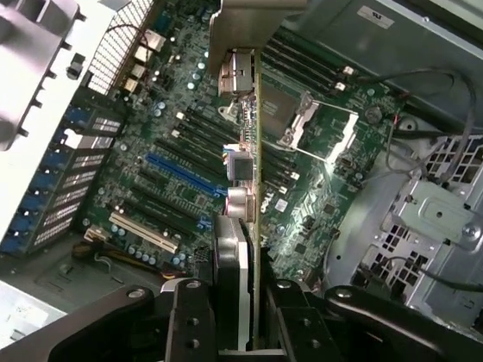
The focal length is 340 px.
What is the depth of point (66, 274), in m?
0.313
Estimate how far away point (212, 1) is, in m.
0.395
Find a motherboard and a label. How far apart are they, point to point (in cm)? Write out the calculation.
Motherboard: pixel (159, 191), depth: about 40.4 cm
Label: pixel (371, 15), depth: about 29.2 cm
Gap across the image: about 25.9 cm
Depth gap = 40.4 - 29.2 = 11.2 cm
Distance = sqrt(gap across the image^2 + depth gap^2) = sqrt(25.9^2 + 11.2^2) = 28.2 cm
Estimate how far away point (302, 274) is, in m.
0.409
